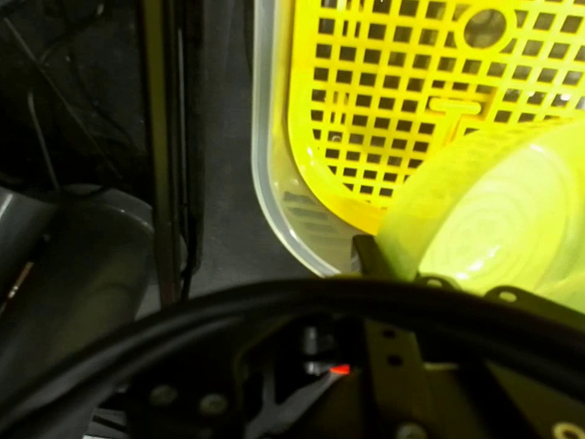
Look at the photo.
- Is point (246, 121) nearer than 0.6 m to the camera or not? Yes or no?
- yes
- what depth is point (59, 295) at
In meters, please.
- 0.206 m
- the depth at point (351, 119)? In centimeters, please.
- 21.8 cm
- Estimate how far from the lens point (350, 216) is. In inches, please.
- 9.9 in
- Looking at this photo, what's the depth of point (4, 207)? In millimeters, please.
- 179 mm
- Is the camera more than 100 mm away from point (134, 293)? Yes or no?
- yes
